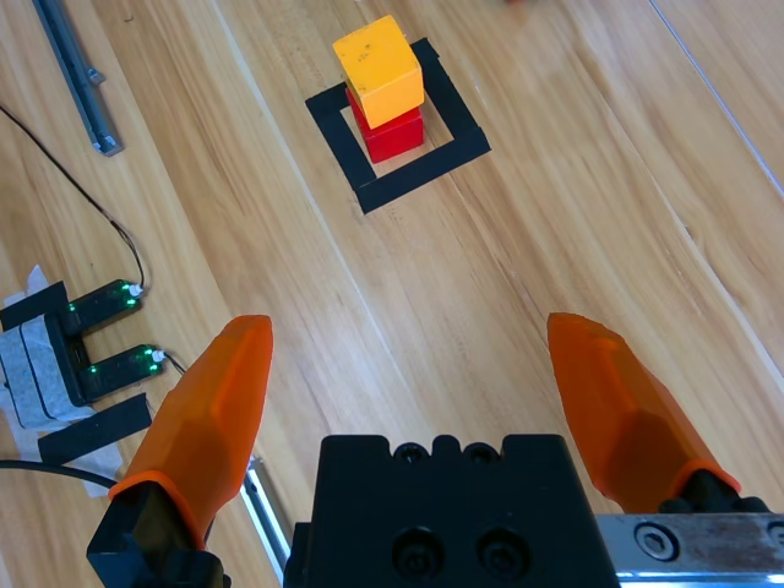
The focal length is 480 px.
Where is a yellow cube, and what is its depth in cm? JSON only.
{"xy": [376, 58], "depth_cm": 27.5}
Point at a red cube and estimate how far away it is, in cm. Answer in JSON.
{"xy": [398, 135], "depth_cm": 32.2}
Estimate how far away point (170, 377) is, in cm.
34.5
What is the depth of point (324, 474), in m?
0.08
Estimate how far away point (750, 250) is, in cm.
31.8
